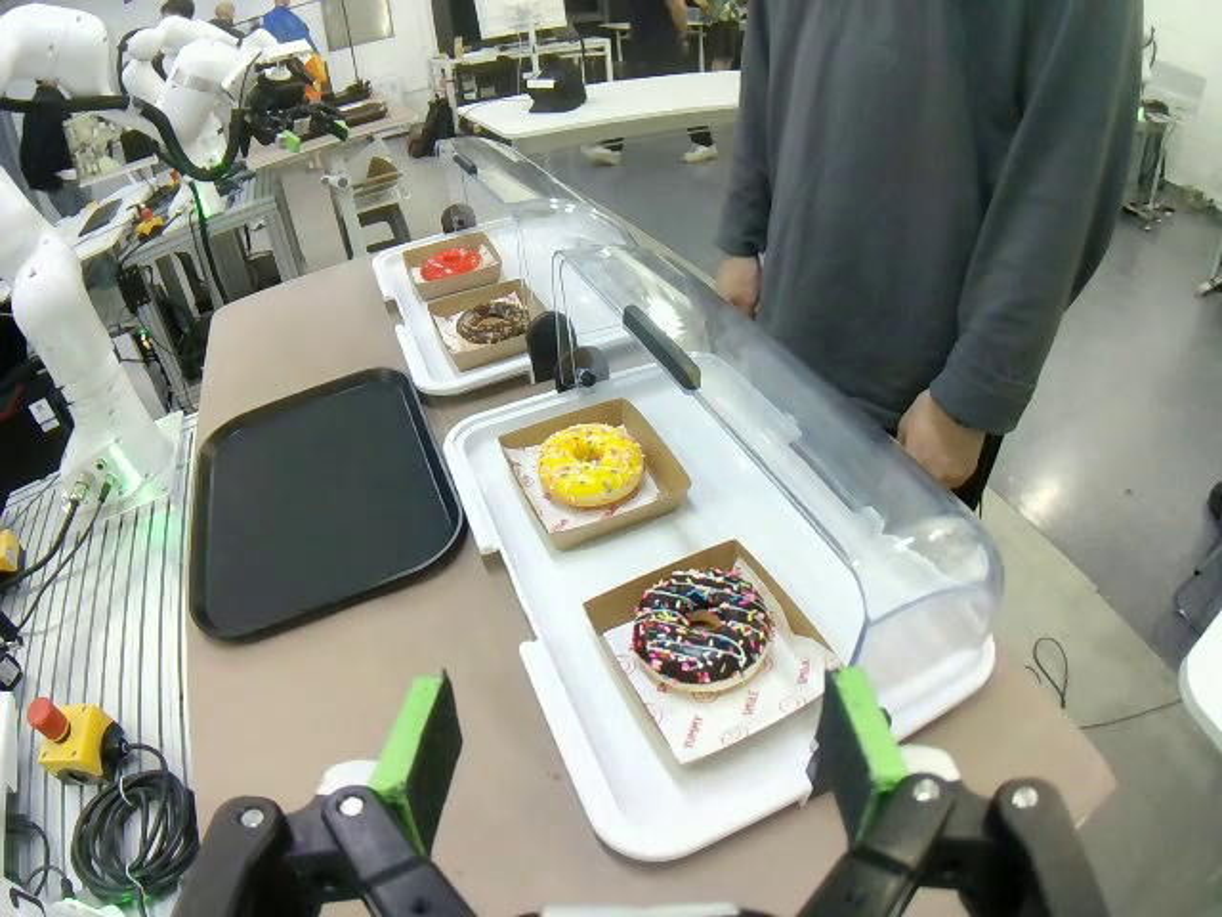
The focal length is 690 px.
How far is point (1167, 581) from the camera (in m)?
1.38
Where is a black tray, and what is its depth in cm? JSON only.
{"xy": [329, 505], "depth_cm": 62.4}
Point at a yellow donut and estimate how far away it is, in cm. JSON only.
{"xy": [592, 463], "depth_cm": 59.0}
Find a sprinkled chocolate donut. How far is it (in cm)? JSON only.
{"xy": [701, 629], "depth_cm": 44.5}
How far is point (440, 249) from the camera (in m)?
1.02
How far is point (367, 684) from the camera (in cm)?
47.5
